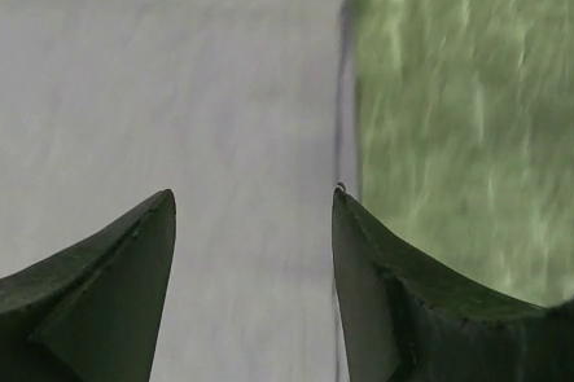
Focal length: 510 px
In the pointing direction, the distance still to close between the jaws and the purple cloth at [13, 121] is 6.7 cm.
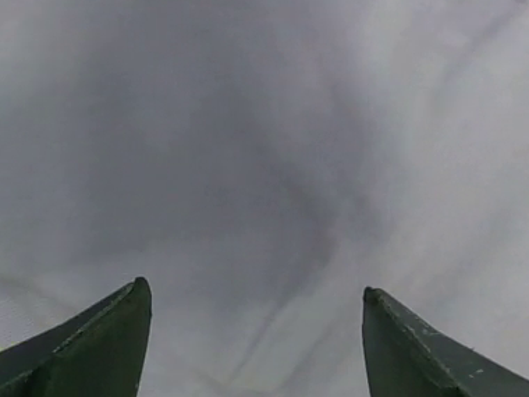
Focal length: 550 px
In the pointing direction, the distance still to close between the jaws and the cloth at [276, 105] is 5.8 cm.
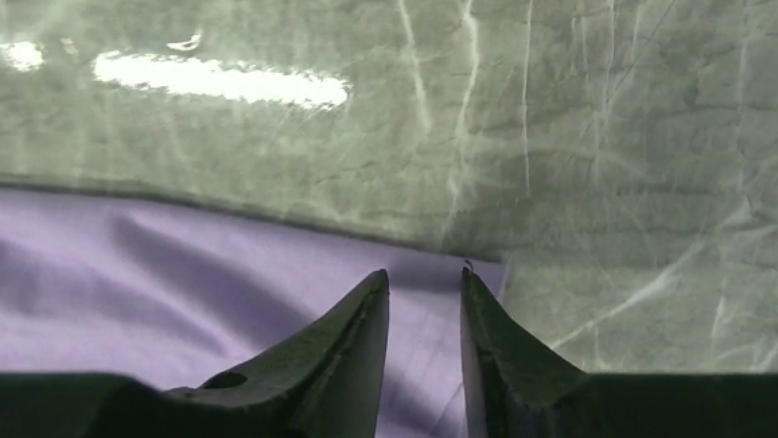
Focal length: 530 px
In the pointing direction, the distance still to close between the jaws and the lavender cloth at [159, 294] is 1.2 cm.
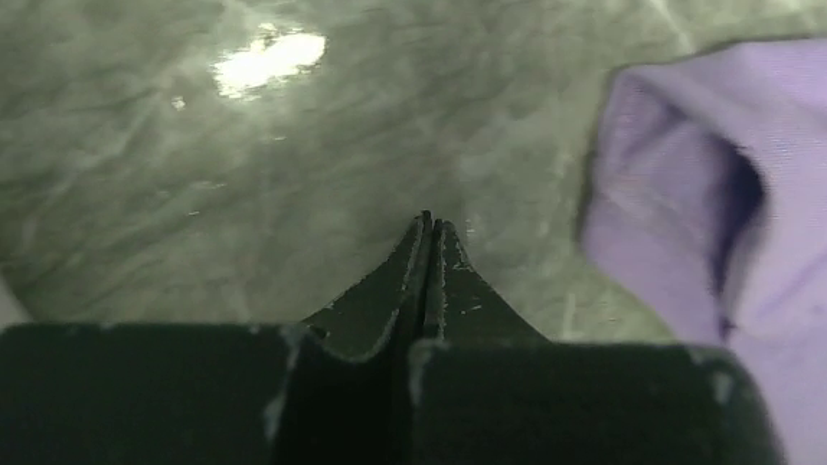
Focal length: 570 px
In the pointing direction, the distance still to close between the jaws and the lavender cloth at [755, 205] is 1.4 cm.
